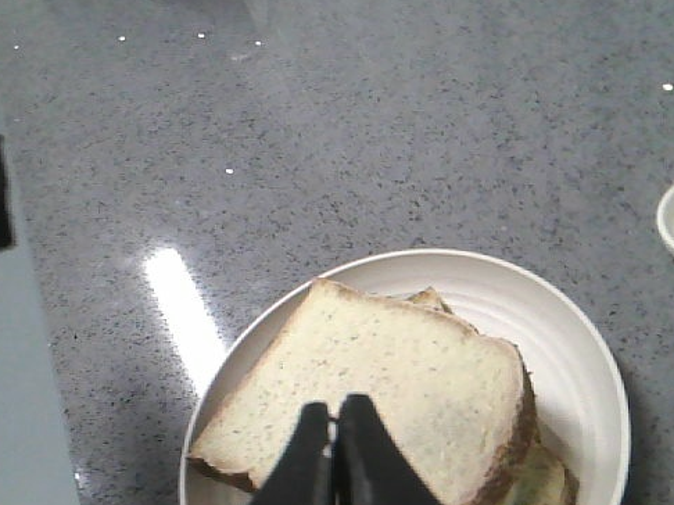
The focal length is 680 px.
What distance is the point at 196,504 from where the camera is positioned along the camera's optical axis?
1.032ft

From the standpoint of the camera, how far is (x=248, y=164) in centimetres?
52.3

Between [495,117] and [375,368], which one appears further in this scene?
[495,117]

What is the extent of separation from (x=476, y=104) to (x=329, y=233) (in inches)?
5.68

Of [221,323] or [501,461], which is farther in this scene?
[221,323]

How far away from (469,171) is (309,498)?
1.225 ft

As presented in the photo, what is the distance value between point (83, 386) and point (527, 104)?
33.7cm

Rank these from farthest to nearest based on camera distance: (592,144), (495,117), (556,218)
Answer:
1. (495,117)
2. (592,144)
3. (556,218)

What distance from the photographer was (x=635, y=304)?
329 millimetres

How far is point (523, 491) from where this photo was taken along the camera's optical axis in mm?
263

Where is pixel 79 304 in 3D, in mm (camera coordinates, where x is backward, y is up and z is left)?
(-469, -36, 177)

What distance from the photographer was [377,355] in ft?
0.952

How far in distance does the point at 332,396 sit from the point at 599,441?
0.358 ft

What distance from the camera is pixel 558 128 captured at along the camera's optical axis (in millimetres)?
436

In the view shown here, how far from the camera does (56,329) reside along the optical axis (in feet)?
1.507

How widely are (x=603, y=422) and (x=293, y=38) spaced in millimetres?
480

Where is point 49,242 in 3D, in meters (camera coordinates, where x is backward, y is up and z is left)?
(-0.536, 0.008, 0.226)

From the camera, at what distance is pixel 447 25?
570 millimetres

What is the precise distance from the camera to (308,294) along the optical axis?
34.1 cm

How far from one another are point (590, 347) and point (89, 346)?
30.2 centimetres

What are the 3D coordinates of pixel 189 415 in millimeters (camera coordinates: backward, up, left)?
(-369, -88, 80)

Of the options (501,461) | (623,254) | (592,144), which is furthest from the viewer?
(592,144)

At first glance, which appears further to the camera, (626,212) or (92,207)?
(92,207)
